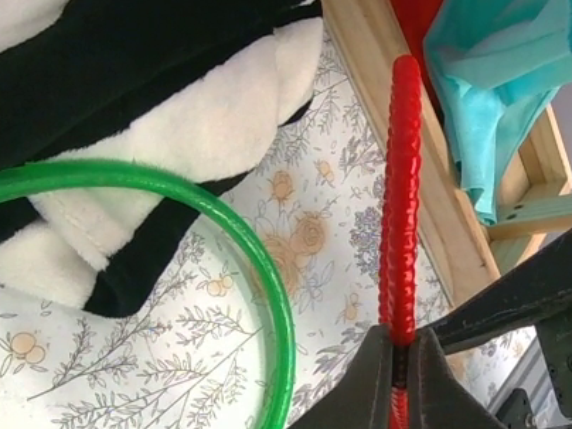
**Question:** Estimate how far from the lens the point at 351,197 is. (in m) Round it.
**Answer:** 0.46 m

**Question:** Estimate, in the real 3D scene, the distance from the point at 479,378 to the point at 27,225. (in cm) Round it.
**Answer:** 42 cm

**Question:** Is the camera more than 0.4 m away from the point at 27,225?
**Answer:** no

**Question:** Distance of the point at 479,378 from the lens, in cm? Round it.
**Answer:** 55 cm

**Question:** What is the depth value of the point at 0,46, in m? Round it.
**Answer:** 0.27 m

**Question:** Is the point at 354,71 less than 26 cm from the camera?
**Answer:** no

